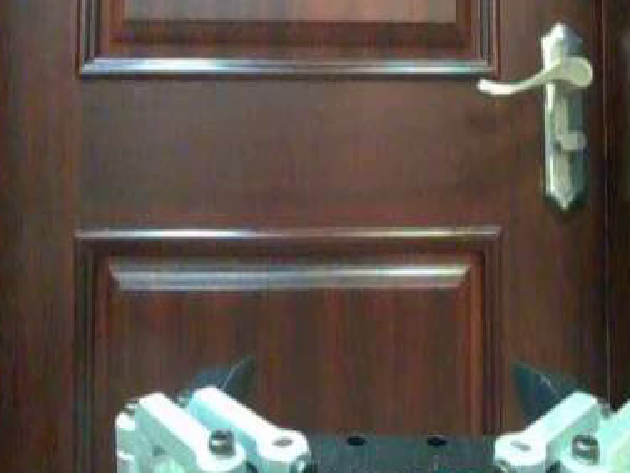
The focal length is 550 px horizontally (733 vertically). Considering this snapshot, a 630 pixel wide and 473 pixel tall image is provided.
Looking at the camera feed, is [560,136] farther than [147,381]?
No

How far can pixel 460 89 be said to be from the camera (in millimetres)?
579

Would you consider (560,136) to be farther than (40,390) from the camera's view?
No

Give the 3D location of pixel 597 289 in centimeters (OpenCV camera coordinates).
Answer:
(30.8, 4.4, 57.2)

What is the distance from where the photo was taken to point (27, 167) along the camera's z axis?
59.5 cm

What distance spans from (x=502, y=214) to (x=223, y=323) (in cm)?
31.3

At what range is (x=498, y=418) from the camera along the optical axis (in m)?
0.584

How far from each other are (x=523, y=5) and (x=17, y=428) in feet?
2.084

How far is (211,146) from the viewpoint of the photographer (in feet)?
1.934

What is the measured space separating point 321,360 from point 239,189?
0.162m

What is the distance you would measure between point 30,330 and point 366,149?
0.379 m

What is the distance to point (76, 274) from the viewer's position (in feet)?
1.954

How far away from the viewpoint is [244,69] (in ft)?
1.930

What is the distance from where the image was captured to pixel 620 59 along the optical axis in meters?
0.532

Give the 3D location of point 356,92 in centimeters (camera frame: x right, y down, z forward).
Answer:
(4.7, -11.7, 58.4)

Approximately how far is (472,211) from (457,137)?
2.45 inches

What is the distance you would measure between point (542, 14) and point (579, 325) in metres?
0.259

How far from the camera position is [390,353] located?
1.934ft

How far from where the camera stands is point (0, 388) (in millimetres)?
597

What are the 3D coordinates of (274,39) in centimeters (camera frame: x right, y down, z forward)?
(-4.2, -16.0, 58.7)
